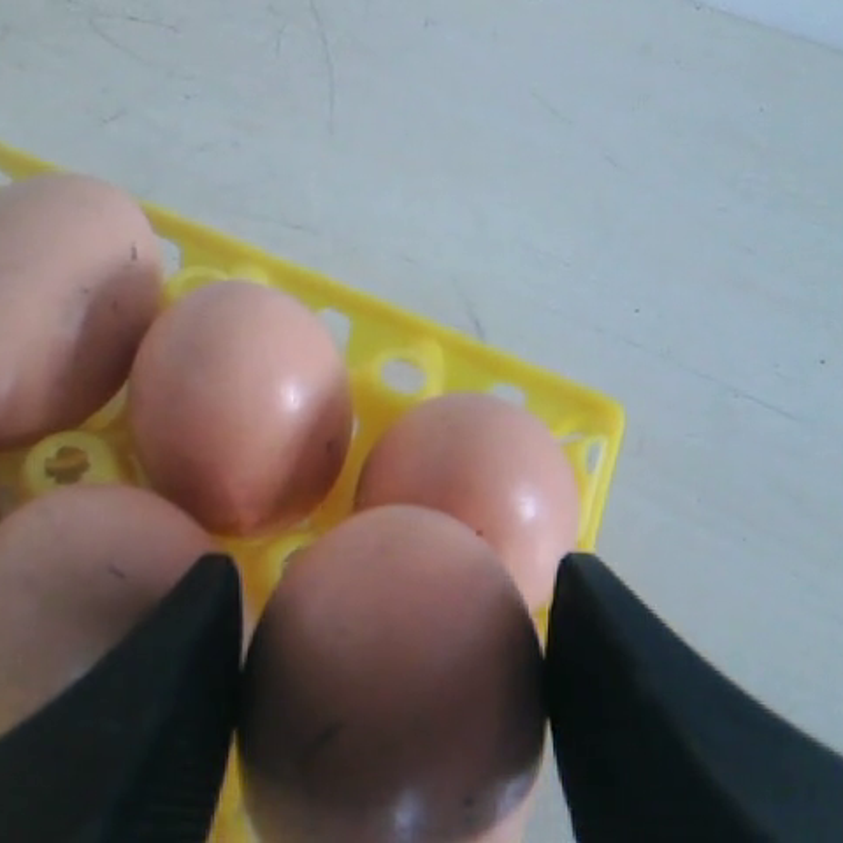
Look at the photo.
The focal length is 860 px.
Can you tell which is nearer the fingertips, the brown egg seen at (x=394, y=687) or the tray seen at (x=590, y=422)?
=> The brown egg.
